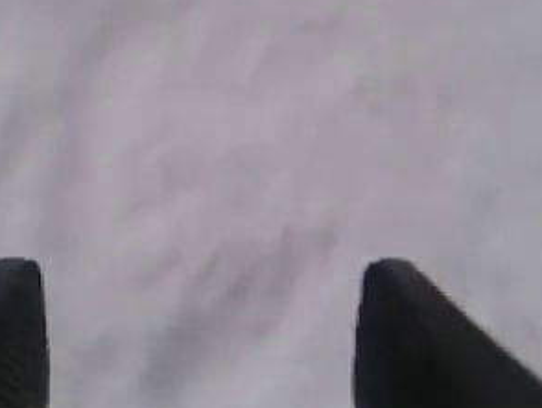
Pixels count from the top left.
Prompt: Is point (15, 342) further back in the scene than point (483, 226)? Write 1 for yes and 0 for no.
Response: 0

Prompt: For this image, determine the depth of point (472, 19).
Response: 226 millimeters.

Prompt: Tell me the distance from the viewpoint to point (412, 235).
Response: 235 millimeters.

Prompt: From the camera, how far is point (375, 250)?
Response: 231 millimeters.

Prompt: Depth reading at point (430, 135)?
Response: 229 millimeters.

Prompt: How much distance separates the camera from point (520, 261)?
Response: 255 millimeters.

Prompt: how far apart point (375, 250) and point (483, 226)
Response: 33 millimeters.

